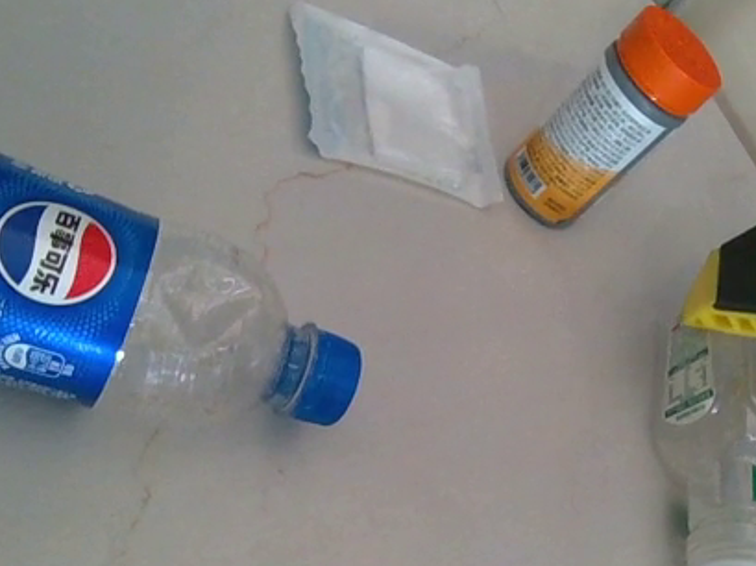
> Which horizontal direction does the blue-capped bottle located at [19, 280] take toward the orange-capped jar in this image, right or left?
right
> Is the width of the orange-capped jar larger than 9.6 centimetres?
no
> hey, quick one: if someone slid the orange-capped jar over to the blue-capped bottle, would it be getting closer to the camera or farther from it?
closer
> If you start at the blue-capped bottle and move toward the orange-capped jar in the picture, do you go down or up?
up
